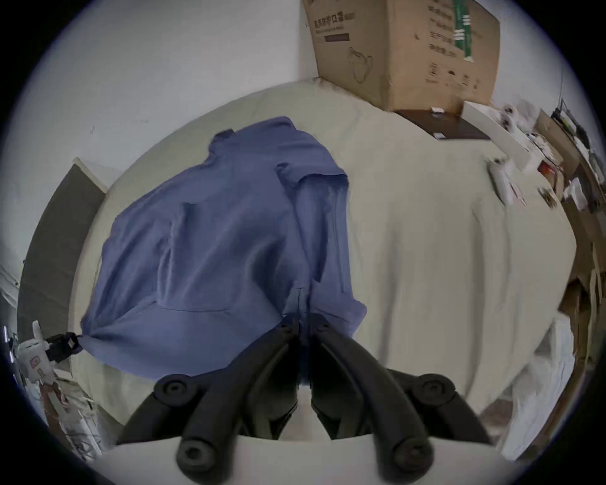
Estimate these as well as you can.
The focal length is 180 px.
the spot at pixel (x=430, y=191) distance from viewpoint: 0.210 meters.
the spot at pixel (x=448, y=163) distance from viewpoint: 0.231 meters.
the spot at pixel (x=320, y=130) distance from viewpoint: 0.324 meters.
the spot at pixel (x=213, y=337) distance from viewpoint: 0.162 meters.
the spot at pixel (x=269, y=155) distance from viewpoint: 0.266 meters.
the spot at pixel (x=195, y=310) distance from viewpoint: 0.178 meters.
